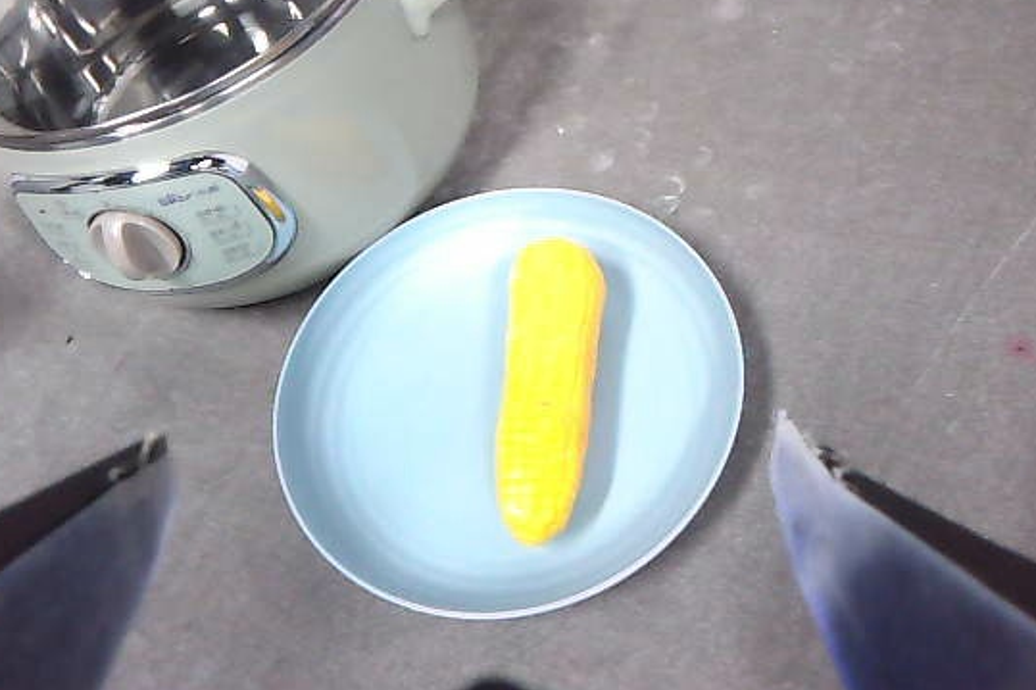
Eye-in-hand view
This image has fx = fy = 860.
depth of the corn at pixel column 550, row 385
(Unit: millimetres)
Approximately 337 millimetres.
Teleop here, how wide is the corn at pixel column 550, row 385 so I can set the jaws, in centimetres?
Approximately 3.7 centimetres.
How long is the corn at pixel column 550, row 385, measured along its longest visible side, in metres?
Approximately 0.128 metres.
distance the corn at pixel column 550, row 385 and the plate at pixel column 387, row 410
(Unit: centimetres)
Approximately 8.8 centimetres.
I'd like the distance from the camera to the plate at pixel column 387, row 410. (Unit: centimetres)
Approximately 38.9 centimetres.
